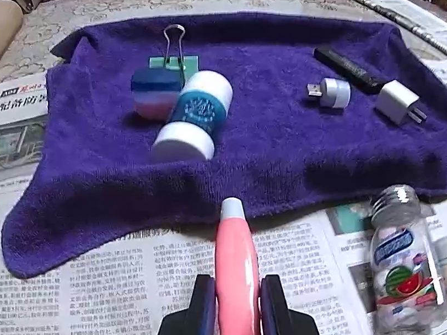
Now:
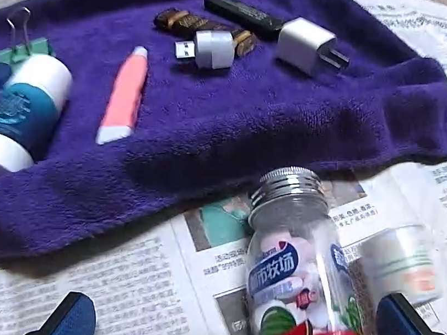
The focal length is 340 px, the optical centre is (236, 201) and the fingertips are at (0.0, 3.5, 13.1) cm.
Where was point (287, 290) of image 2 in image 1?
[406, 255]
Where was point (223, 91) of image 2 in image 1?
[340, 126]
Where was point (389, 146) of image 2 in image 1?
out of view
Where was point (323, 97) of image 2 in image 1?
[415, 143]
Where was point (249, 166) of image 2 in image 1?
[373, 183]
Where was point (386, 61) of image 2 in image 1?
out of view
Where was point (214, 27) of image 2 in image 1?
[333, 76]
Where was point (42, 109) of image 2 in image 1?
[219, 114]
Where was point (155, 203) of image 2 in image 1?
[314, 198]
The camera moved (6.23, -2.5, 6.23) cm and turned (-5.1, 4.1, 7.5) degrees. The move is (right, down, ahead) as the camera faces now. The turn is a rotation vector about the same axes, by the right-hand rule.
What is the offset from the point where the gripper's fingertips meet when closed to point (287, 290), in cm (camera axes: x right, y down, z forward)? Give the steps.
In image 1: (406, 255)
Lens distortion: too large to triangulate
Depth ≈ 10.3 cm
Right of the camera = (x − centre x) × depth / focal length = (287 − 236) × 10.3 / 340 = 1.5 cm
Down from the camera = (y − centre y) × depth / focal length = (290 − 201) × 10.3 / 340 = 2.7 cm
From the fingertips = (right, down, depth) − fingertips = (1.5, 2.7, 10.3) − (0.0, 3.5, 13.1) = (1.5, -0.8, -2.8) cm
Between the fingers? maybe
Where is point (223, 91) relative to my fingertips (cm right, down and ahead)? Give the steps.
In image 1: (340, 126)
Lens distortion: too large to triangulate
Depth ≈ 19.1 cm
Right of the camera ≈ -0.8 cm
Down from the camera ≈ -6.4 cm
From the fingertips = (right, down, depth) − fingertips = (-0.8, -6.4, 19.1) − (0.0, 3.5, 13.1) = (-0.8, -9.9, 6.0) cm
Between the fingers? no
